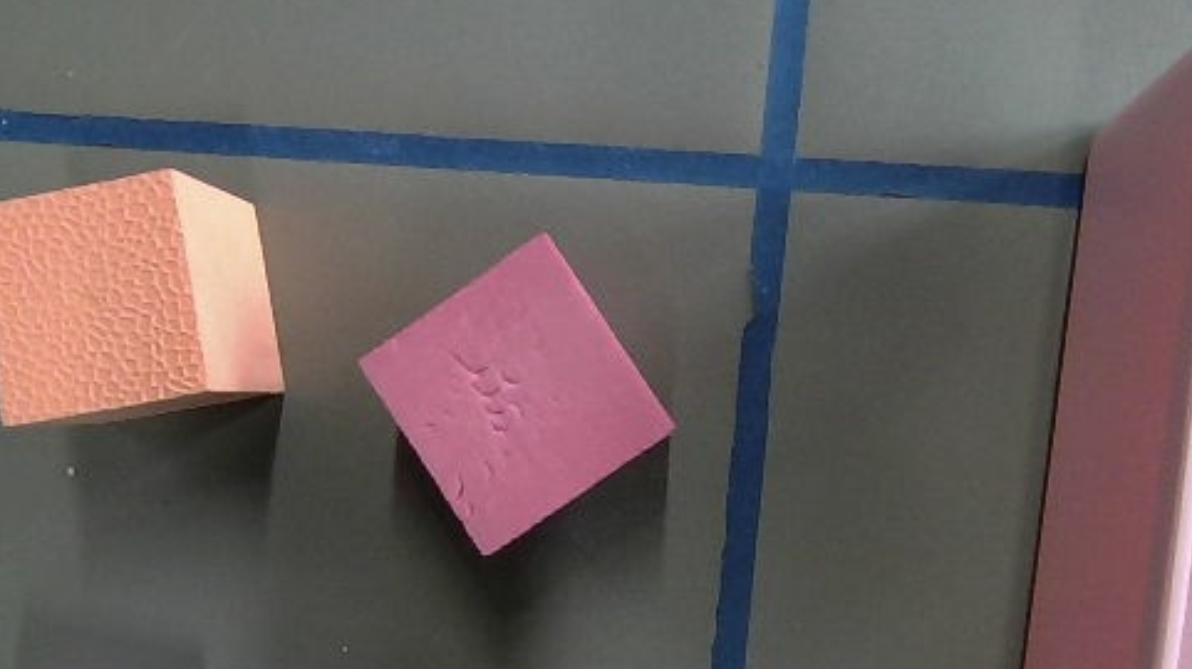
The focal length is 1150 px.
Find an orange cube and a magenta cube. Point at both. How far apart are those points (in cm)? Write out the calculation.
Orange cube: pixel (125, 298), depth ≈ 30.4 cm
Magenta cube: pixel (516, 395), depth ≈ 29.5 cm
Gap across the image ≈ 10.7 cm
Depth gap = 30.4 - 29.5 = 0.9 cm
Total distance = √(gap across the image² + depth gap²) = √(10.7² + 0.9²) = 10.7 cm
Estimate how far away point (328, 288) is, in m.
0.358
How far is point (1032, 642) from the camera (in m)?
0.333
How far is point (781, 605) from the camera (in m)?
0.345
